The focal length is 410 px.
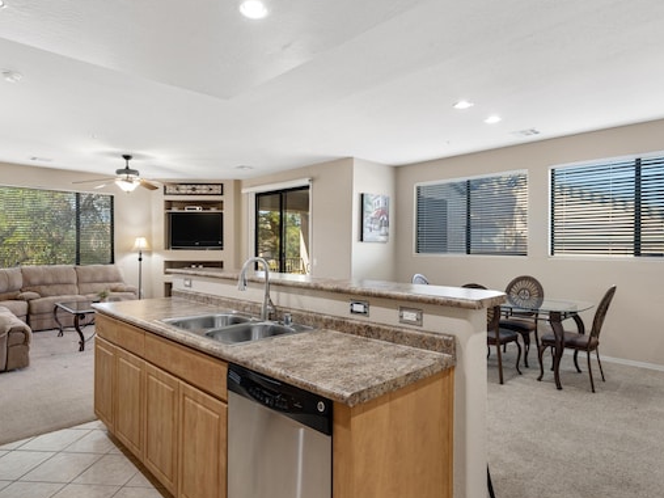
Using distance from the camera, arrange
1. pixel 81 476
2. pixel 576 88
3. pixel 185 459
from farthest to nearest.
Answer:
1. pixel 576 88
2. pixel 81 476
3. pixel 185 459

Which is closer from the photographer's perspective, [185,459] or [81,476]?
[185,459]

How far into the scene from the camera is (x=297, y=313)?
7.37 feet

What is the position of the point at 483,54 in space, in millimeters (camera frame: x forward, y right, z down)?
(2905, 1074, -1370)

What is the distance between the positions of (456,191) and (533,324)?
2368 millimetres

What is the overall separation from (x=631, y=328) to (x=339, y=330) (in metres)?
4.13

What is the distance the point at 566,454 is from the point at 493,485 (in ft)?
2.23

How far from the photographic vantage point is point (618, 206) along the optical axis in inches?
184

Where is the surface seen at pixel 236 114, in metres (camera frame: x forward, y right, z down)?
(4.28, -0.99, -1.39)

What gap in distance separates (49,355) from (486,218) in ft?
19.5

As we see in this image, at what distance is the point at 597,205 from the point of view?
4804mm

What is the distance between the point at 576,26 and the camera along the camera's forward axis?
254 centimetres

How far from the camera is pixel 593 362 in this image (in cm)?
463

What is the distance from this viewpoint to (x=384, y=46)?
9.07 ft

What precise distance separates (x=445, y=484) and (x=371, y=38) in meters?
2.53

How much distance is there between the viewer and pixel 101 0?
1.97 meters

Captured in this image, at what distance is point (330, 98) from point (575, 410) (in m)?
3.36

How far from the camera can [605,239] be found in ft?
15.5

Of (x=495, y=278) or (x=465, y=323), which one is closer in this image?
(x=465, y=323)

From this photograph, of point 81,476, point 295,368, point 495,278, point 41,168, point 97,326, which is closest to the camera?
point 295,368

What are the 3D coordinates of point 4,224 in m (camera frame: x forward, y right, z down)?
(6.84, -5.47, -0.40)

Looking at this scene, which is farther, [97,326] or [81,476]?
[97,326]

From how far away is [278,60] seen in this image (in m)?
2.60
